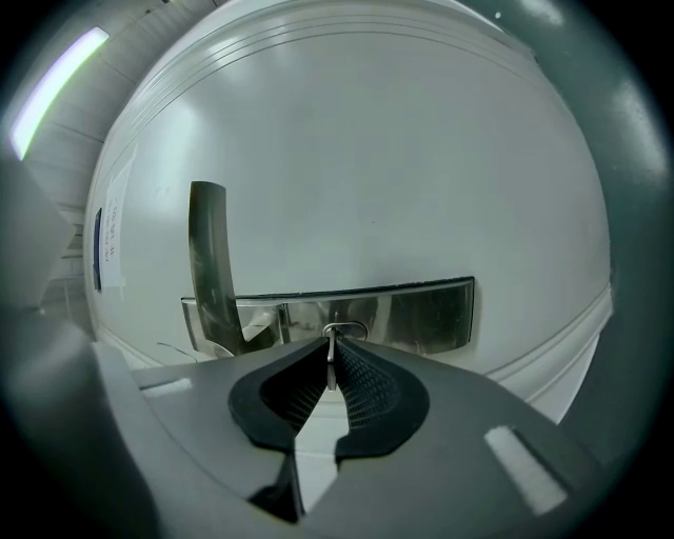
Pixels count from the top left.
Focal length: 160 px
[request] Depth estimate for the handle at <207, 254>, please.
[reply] 3.2 in.
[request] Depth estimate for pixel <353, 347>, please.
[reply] 3.6 in.
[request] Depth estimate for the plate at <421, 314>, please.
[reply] 5.3 in.
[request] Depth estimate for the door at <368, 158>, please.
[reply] 5.1 in.
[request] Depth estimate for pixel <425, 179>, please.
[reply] 5.0 in.
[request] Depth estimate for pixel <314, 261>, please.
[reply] 5.4 in.
